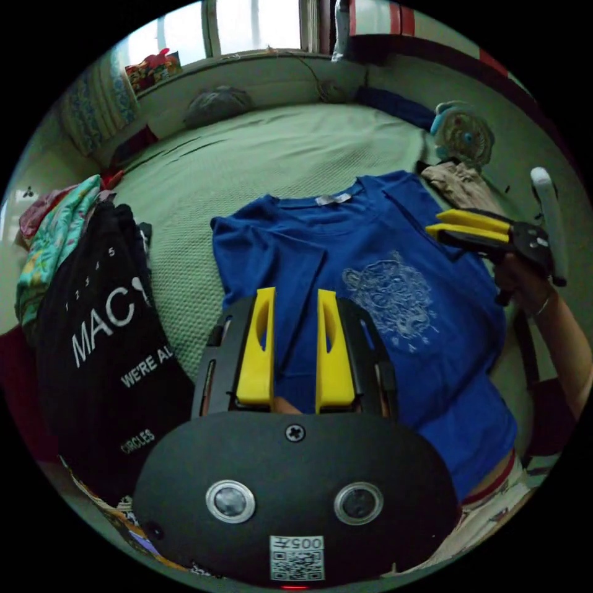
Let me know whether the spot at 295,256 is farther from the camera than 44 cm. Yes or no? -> no
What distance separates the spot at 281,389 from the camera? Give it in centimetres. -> 20.8 cm
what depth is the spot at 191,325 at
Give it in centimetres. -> 24.2 cm
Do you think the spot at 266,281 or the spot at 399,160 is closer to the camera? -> the spot at 266,281
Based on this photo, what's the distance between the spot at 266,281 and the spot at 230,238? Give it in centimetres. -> 10.7 cm
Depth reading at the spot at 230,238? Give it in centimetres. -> 27.9 cm
